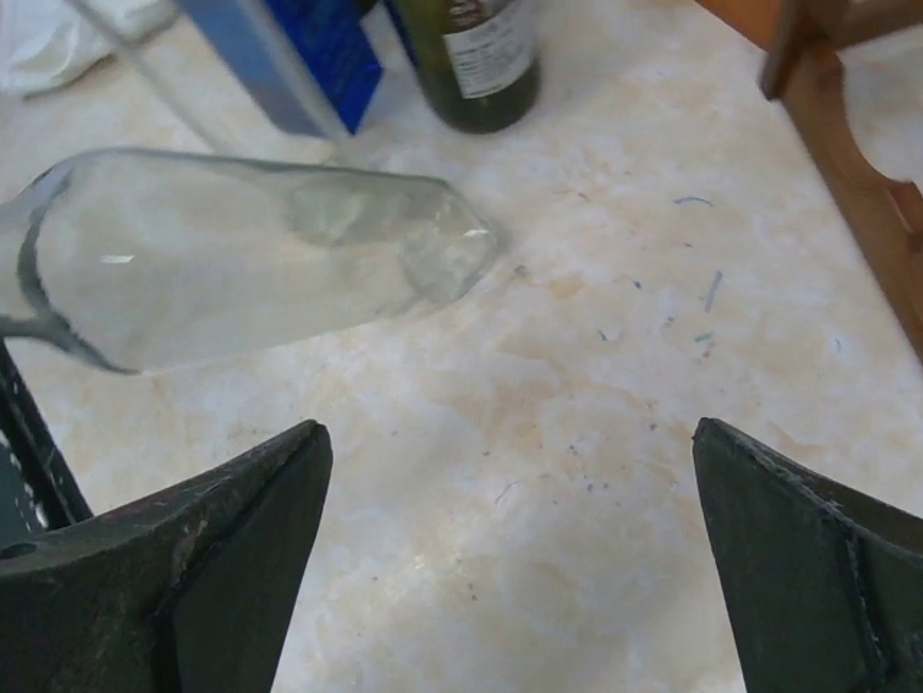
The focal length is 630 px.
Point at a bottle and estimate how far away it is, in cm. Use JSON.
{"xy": [470, 36], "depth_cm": 30.0}
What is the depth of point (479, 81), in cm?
32.8
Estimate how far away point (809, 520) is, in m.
0.092
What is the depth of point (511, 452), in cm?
31.5
